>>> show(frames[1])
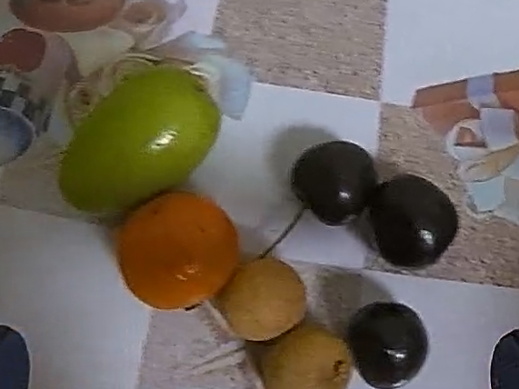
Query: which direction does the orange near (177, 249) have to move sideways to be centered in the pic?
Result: Right.
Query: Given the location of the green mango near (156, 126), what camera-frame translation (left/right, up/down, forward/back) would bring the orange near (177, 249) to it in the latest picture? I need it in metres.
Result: Left by 0.008 meters / up by 0.034 meters / forward by 0.011 meters.
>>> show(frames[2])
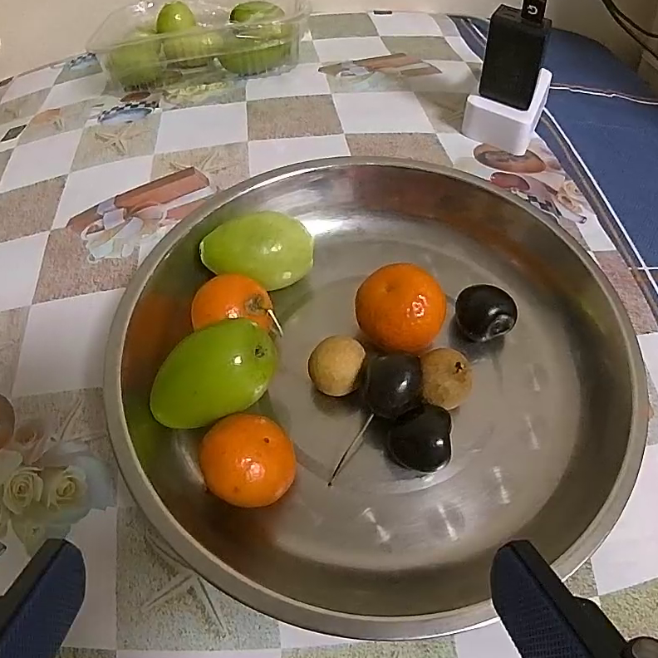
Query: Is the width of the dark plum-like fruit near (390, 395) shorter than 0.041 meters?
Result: Yes.
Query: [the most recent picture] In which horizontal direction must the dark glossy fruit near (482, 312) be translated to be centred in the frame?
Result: Left.
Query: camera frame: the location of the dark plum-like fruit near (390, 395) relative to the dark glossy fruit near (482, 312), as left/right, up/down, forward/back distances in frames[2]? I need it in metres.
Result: Left by 0.048 meters / down by 0.037 meters / back by 0.020 meters.
